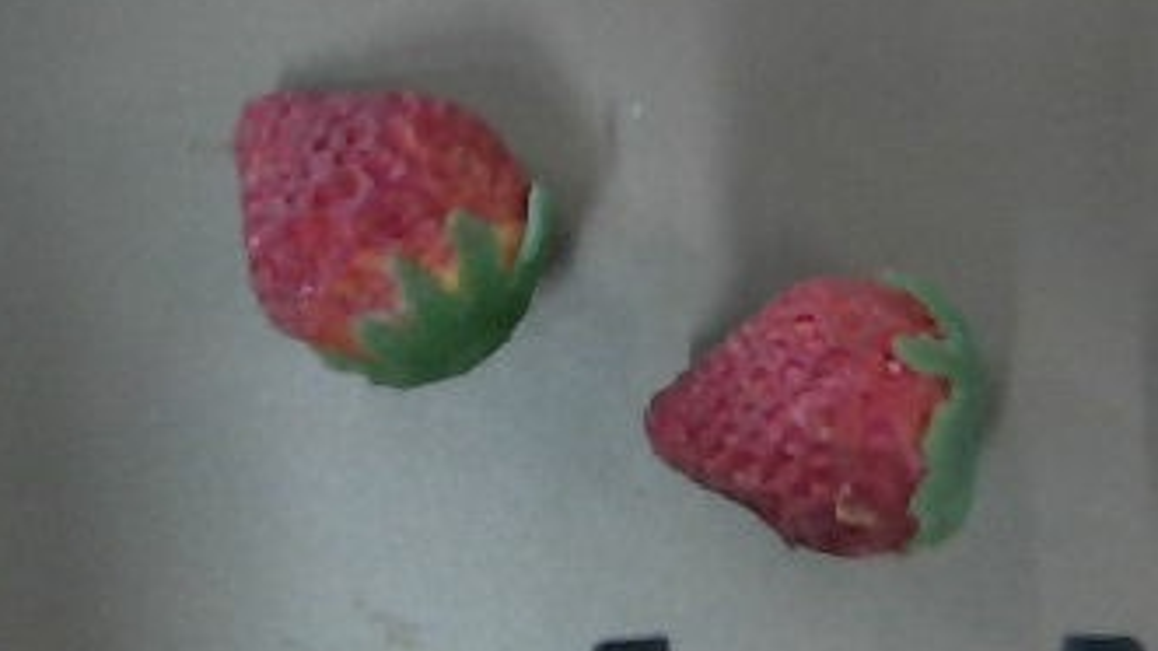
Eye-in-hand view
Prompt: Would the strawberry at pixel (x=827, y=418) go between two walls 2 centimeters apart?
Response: no

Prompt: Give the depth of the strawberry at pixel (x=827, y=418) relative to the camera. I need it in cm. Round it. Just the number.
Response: 17

